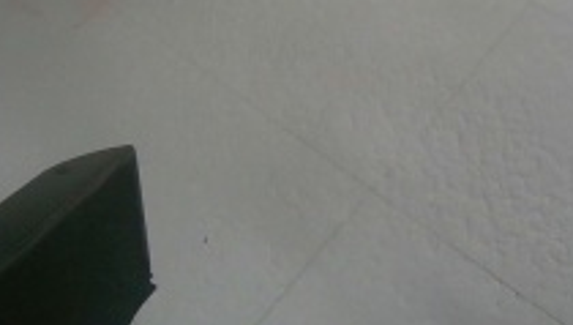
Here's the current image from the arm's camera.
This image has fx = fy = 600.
sensor-to-point at column 309, row 64 distance - 22.0cm.
the point at column 301, row 288 depth estimate - 18.3cm.
front-most of the point at column 115, row 203, the point at column 197, row 12 - The point at column 115, row 203.
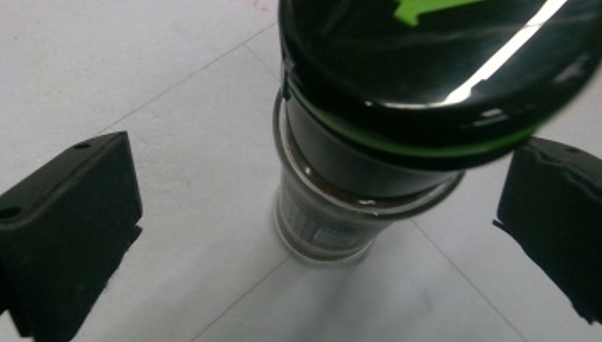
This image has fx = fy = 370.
sensor-to-point at column 436, row 312 distance - 13.5cm.
the point at column 443, row 300 depth estimate - 13.7cm.
front-most of the point at column 78, row 154, the point at column 586, row 100 - The point at column 78, row 154.
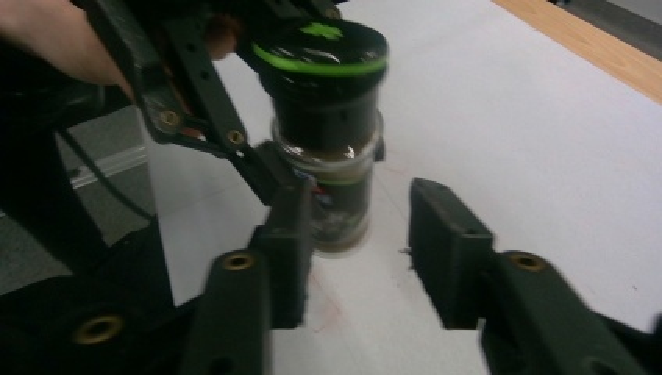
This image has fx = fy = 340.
sensor-to-point at column 24, row 263 distance - 100.9cm.
the point at column 411, row 322 depth estimate - 24.4cm.
front-most of the point at column 598, row 83, the point at column 366, row 342 - The point at column 366, row 342.
